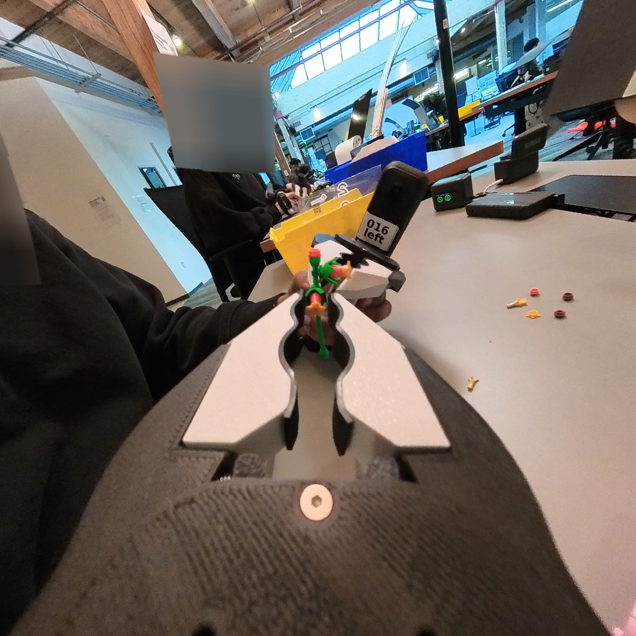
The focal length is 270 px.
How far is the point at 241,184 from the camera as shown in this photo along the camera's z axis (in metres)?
1.145

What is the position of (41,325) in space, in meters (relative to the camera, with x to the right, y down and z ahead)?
(-0.284, 0.008, 0.275)

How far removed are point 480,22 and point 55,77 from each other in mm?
6484

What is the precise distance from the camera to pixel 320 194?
1.892ft

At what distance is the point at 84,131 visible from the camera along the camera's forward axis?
3.373m

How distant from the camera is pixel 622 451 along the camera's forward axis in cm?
14.6

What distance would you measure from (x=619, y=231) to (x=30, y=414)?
63.7cm

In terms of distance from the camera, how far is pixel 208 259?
4.093 feet

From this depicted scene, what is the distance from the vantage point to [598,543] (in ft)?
0.402

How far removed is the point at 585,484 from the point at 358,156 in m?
0.868

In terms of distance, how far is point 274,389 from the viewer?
0.077 meters

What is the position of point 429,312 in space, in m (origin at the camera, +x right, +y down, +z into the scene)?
(0.133, -0.007, 0.318)

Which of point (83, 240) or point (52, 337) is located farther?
point (83, 240)

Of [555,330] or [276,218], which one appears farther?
[276,218]

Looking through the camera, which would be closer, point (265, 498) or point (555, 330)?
point (265, 498)

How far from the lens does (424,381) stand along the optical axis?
0.081 meters

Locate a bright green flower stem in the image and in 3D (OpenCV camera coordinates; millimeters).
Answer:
[321,331], at (2, 8, 156)

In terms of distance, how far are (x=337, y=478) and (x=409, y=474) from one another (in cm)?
15.7

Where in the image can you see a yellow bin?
(309, 234)

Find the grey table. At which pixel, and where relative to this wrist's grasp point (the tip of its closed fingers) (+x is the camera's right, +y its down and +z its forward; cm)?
[516, 344], offset (17.2, 3.7, 7.9)
